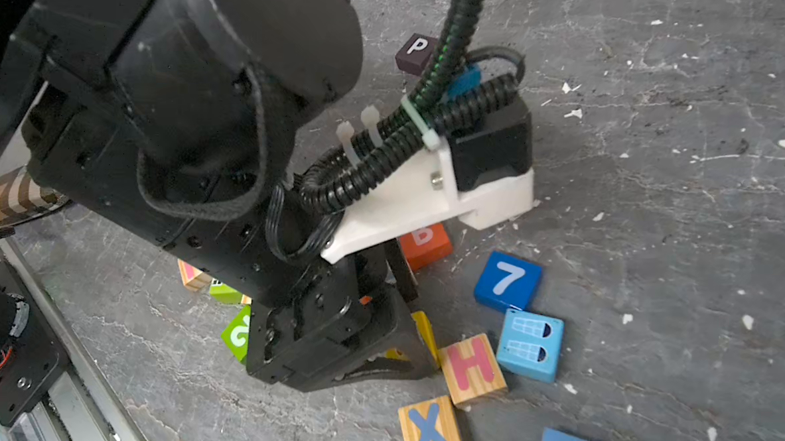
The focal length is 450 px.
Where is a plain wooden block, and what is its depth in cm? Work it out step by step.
Position in the image: (468, 359)
Opposite edges: (445, 378), (496, 361)
Span in the image = √((496 − 445)² + (378 − 361)²) = 54 px
Physical span ≈ 2.9 cm
Distance = focal length × physical span / span in the image = 450 × 2.9 / 54 = 24.2 cm
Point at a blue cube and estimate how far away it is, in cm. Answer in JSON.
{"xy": [529, 345], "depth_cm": 23.5}
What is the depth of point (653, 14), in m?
0.322
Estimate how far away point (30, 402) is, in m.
0.379
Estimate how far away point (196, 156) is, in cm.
12.9
